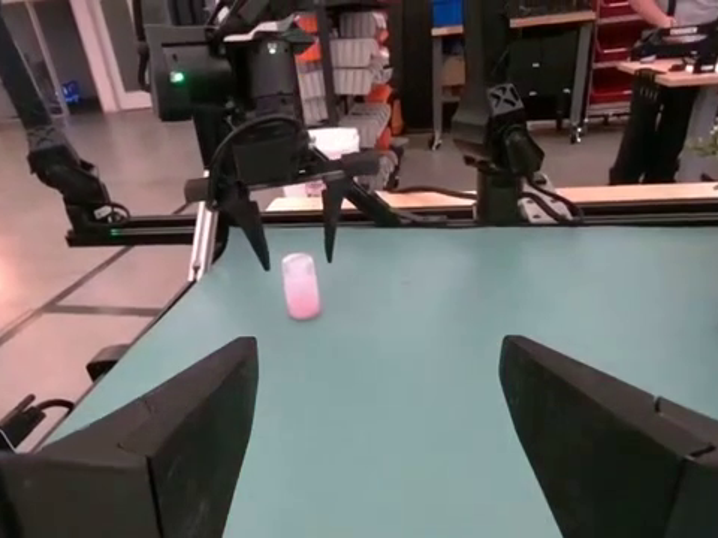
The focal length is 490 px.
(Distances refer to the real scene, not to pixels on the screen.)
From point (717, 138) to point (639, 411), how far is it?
21.13 inches

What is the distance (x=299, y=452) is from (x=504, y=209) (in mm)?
412

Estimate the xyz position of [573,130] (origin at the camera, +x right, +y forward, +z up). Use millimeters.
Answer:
(1612, 3738, 1044)

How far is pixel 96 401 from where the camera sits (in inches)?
15.32

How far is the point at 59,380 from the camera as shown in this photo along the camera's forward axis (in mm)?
1758

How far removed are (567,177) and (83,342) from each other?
277.4cm

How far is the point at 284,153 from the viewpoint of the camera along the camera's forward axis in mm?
387

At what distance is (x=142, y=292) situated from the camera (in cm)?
232.1

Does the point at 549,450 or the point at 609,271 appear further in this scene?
the point at 609,271

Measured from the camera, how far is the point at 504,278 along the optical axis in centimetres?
51.5

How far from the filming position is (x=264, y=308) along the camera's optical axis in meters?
0.504

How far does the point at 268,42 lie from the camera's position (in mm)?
409

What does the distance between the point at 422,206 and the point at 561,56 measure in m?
3.713

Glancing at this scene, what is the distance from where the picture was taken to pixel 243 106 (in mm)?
427

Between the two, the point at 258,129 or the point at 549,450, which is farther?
the point at 258,129

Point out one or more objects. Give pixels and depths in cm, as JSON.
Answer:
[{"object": "small pale pink bottle", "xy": [301, 284], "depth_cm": 46.9}]

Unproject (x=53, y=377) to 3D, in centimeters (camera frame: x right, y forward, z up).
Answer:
(-117.4, 177.8, -41.6)

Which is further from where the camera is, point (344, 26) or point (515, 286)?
point (344, 26)
